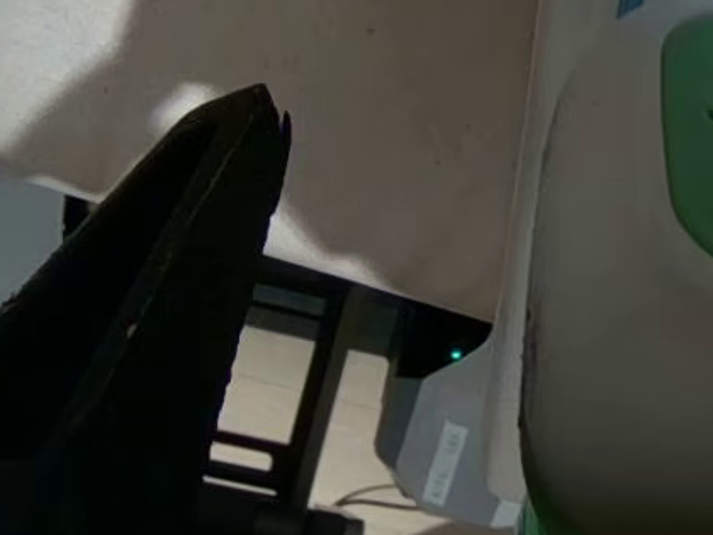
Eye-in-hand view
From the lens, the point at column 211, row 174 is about 100 mm away.
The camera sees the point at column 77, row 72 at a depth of 190 mm.
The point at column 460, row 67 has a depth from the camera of 178 mm.
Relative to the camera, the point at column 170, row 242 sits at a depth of 94 mm.
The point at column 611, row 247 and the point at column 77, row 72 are 132 mm apart.
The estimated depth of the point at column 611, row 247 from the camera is 77 mm.
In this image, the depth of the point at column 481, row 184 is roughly 189 mm.
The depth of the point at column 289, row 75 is 185 mm.
